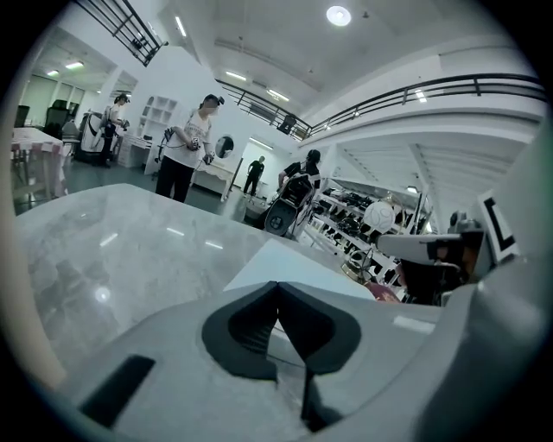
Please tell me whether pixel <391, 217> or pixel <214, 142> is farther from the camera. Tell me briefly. Farther: pixel <214, 142>
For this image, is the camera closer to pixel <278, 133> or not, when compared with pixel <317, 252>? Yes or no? No.
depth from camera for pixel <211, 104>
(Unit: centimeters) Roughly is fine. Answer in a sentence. I'd estimate 111 cm.
